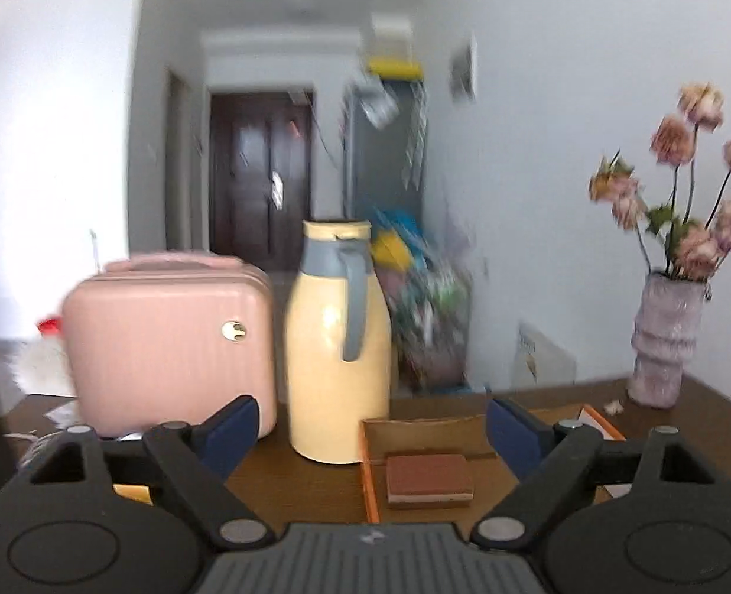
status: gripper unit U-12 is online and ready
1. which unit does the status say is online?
the status says unit U-12 is online.
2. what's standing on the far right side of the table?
it's a vase holding some pinkish flowers.
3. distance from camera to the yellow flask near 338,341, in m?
around 0.51 metres
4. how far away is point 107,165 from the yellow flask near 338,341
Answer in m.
around 2.52 metres
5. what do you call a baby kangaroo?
a joey
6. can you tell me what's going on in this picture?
a robot gripper is facing a dark table with a few household items on it, with a white-walled room and a door blurred in the background.
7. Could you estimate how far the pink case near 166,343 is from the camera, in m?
around 0.52 metres
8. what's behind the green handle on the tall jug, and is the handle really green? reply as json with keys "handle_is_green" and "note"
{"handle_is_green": false, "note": "the jug's handle is grey, not green, and a blurry pile of bags and other stuff is in the background behind it"}
